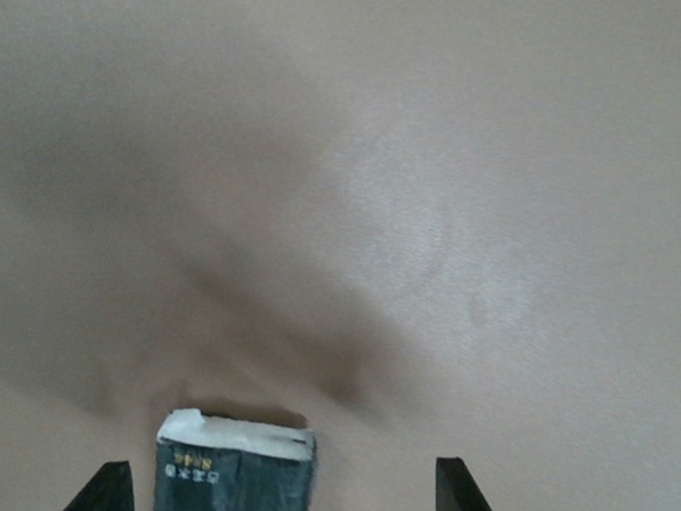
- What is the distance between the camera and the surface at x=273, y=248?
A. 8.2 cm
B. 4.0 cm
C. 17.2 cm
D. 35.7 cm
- C
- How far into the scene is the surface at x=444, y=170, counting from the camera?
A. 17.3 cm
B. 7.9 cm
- A
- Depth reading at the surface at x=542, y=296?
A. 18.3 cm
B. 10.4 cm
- A
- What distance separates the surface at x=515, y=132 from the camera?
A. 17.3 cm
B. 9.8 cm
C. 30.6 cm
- A
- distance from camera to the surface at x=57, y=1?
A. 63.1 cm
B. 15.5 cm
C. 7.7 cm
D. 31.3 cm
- B
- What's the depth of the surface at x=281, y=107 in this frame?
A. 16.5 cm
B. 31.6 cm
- A
